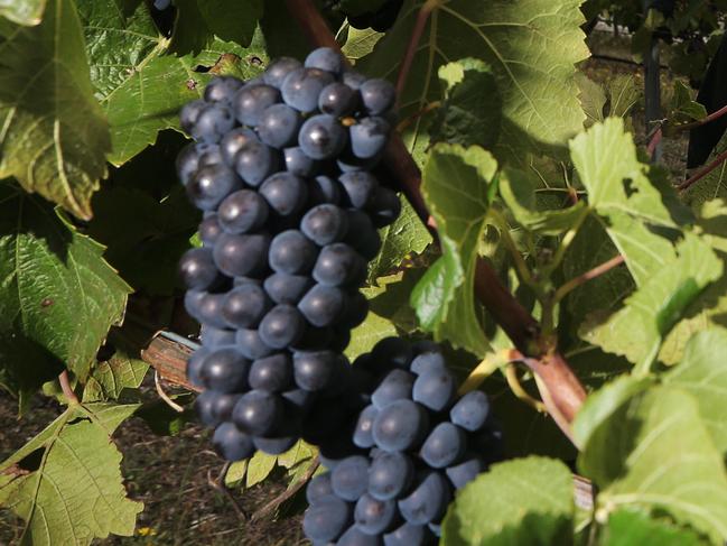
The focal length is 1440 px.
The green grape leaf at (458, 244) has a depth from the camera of 398 mm.
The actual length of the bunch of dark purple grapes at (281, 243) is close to 113 mm.
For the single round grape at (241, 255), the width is 15 mm.
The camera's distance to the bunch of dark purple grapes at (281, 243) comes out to 398 mm.
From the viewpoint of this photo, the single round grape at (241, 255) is 396 mm away.
